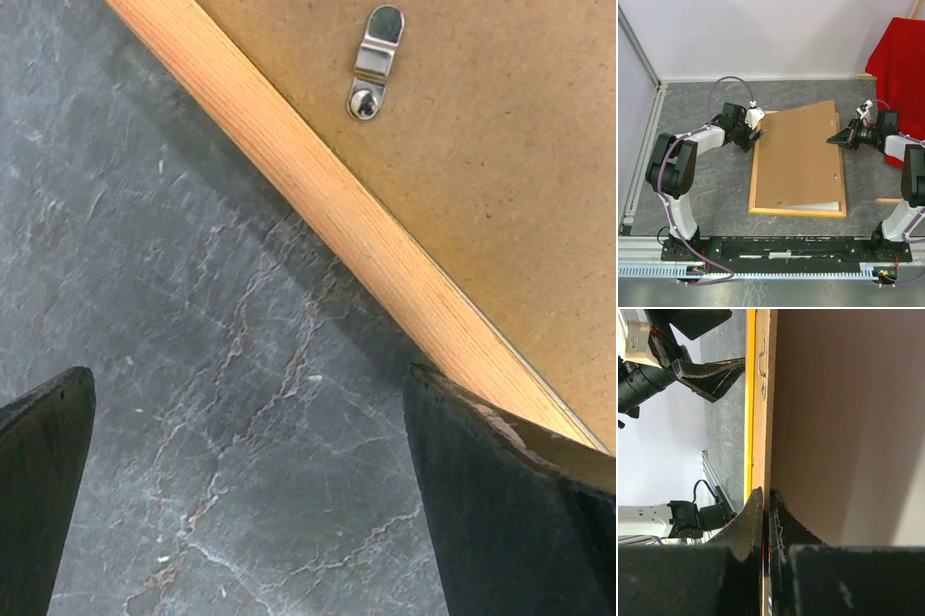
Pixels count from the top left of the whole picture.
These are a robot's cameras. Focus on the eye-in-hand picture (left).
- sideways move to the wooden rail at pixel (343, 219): 2 centimeters right
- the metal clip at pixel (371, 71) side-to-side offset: 3 centimeters right
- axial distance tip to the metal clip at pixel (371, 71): 5 centimeters
